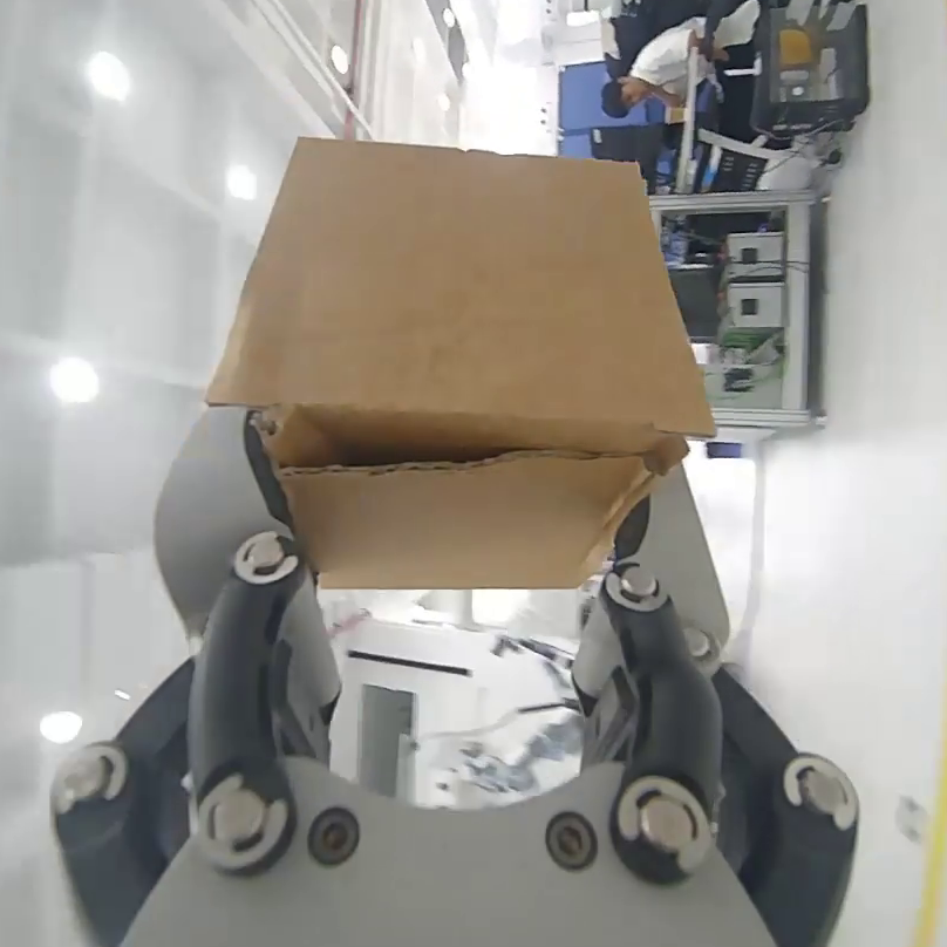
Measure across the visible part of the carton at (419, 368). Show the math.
Physical span ≈ 7.9 cm
Endpoints: (222, 357), (705, 385)
Span in pixels = √((705 − 222)² + (385 − 357)²) = 484 px
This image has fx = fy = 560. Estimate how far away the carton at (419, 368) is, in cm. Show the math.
Depth = focal length × physical span / span in pixels = 560 × 7.9 / 484 = 9.1 cm
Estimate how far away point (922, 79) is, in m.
1.858
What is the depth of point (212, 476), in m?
0.090
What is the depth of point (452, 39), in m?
7.468
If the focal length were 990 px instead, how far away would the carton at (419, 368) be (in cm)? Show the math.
Depth = focal length × physical span / span in pixels = 990 × 7.9 / 484 = 16.2 cm
